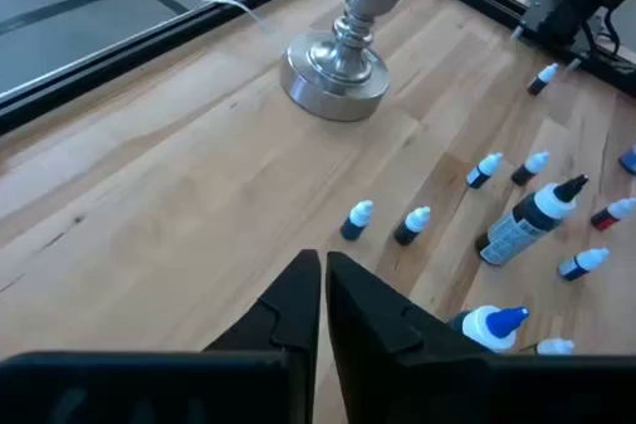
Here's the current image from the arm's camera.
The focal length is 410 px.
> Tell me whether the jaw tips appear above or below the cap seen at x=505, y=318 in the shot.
above
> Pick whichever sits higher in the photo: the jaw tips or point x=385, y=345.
the jaw tips
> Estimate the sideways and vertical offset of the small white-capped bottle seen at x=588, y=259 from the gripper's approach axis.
right 27.7 cm, then down 13.2 cm
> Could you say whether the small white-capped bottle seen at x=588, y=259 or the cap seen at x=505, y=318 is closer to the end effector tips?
the cap
